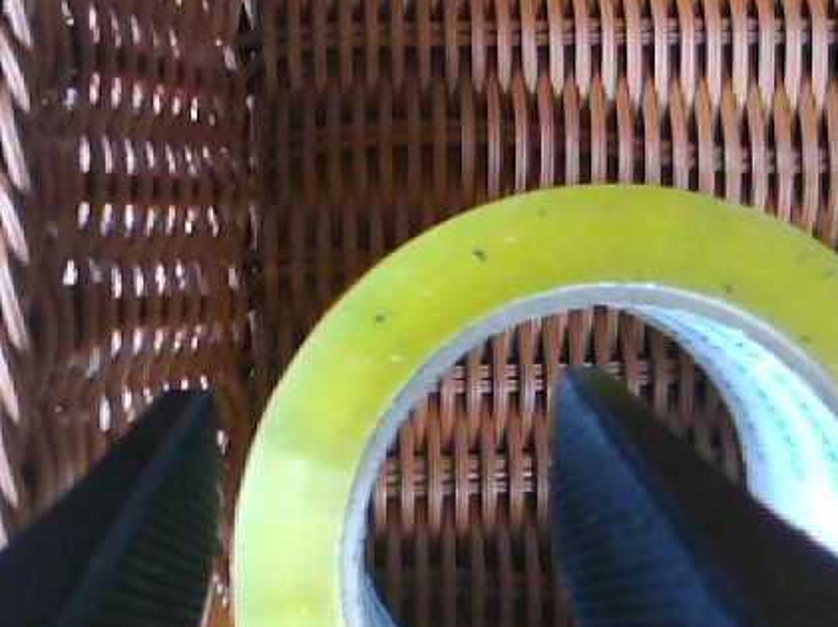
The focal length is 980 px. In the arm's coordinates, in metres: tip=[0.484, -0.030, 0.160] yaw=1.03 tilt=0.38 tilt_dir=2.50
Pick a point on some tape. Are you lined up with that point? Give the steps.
Tape: at (620, 357)
Where the gripper would land: (392, 425)
Offset right in the image ~ 0.048 m
Offset up in the image ~ 0.004 m
Image right, in the arm's axes = (cos(yaw), sin(yaw)) = (cos(1.03), sin(1.03)) = (0.515, 0.857)
Image up, in the arm's axes = (-sin(yaw), cos(yaw)) = (-0.857, 0.515)
Move = offset right * image right + offset up * image up = 0.048 * (0.515, 0.857) + 0.004 * (-0.857, 0.515) = (0.021, 0.043) m
New position = tip + move = (0.484, -0.030) + (0.021, 0.043) = (0.505, 0.013) m
Distance to move = sqrt(0.021**2 + 0.043**2) = 0.048 m
Lined up (within 0.02 m)? 0.048 >= 0.02, so no
